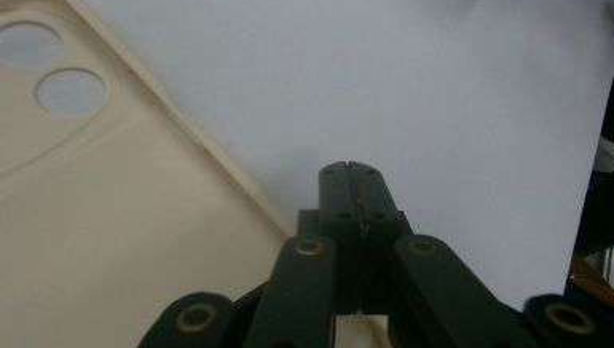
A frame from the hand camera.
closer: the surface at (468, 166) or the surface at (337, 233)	The surface at (337, 233).
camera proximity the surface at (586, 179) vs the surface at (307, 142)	The surface at (307, 142).
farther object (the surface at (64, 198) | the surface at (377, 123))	The surface at (377, 123).
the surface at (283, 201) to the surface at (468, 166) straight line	91 mm.
